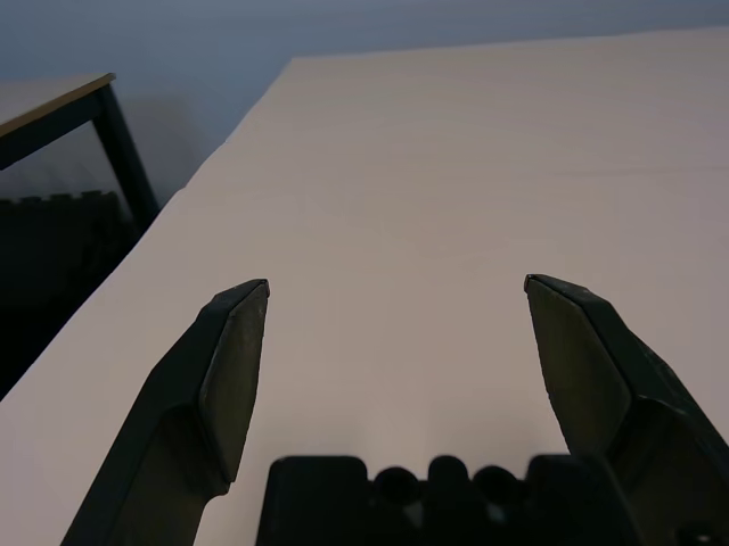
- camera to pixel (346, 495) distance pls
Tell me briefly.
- Close to 6.1 cm.
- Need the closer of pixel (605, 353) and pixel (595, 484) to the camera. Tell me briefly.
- Pixel (595, 484), I think.
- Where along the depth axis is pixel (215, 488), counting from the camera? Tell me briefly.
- Roughly 8.8 cm from the viewpoint.
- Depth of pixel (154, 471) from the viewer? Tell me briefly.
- Looks like 6.9 cm.
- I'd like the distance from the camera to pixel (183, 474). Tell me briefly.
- Close to 7.8 cm.
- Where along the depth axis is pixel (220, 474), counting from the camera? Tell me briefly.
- I'd say 8.8 cm.
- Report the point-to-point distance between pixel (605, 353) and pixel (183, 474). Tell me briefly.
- About 8.3 cm, straight-line.
